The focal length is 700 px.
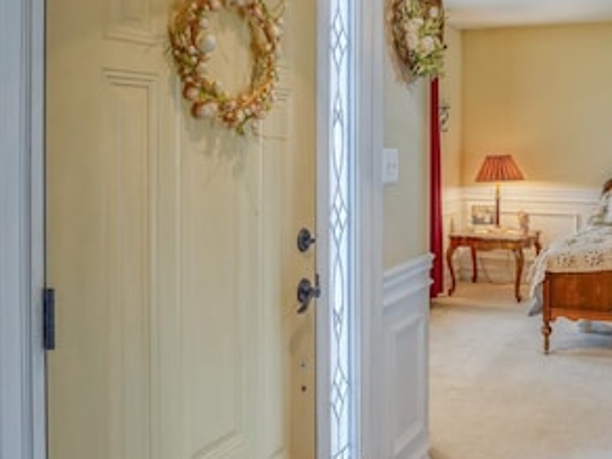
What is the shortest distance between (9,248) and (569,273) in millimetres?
3765

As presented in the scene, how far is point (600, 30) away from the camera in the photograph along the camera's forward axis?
5.96m

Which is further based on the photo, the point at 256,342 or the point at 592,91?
the point at 592,91

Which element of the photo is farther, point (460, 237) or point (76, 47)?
point (460, 237)

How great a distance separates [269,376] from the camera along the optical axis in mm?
1917

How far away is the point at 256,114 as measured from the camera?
171cm

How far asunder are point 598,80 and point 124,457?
18.8 feet

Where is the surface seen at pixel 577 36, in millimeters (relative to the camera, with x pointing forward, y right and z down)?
(6073, 2519, -1785)

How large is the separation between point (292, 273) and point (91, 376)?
2.30 feet

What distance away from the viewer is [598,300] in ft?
14.0

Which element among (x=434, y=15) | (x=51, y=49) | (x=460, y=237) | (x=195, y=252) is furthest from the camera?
(x=460, y=237)

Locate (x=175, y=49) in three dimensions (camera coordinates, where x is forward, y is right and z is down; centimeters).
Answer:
(150, -27, -38)

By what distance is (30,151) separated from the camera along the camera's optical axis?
1.24 m

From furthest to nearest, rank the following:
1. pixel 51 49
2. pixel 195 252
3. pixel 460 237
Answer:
pixel 460 237 > pixel 195 252 > pixel 51 49

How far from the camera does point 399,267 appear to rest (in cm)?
257

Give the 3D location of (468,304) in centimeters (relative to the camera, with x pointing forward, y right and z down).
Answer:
(575, 136, 62)

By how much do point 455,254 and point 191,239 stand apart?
5.45 meters

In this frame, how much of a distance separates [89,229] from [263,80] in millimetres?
592

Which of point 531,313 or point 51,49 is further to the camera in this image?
point 531,313

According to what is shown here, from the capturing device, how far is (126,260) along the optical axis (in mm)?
1450

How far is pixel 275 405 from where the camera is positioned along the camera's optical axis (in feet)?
6.39

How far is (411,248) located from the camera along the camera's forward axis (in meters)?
2.71

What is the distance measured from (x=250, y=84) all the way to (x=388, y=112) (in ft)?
2.74
